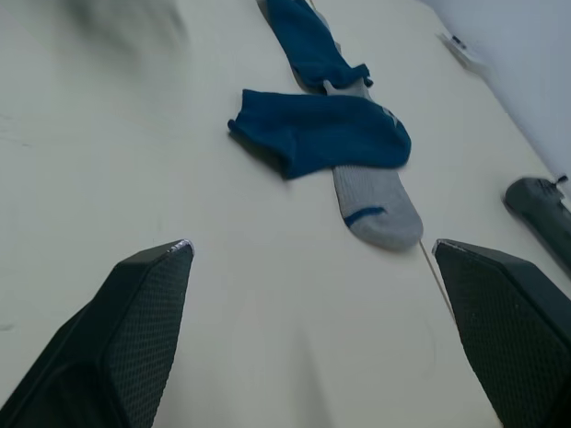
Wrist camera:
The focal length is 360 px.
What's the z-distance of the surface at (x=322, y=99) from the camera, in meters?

0.345 meters.

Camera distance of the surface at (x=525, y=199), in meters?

0.426 meters.

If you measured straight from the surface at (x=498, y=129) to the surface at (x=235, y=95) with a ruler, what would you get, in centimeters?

49.1 centimeters.

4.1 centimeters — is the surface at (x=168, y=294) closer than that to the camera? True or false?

False.

